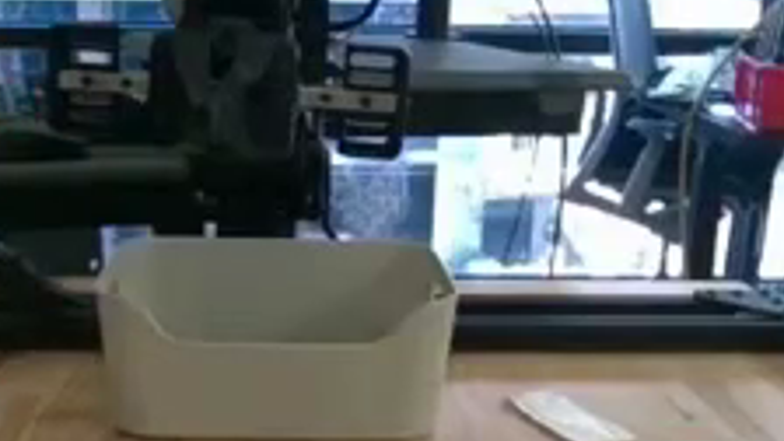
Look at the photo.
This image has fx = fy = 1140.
Before the grasp: does the white tray seen at (246, 295) fit within a 5 inches grip aperture? Write 1 for yes and 0 for no.
Answer:
0
Tell me the distance from the viewpoint to the white tray seen at (246, 295). A rough figure will do. Spell it out.
Answer:
Twenty-eight inches.
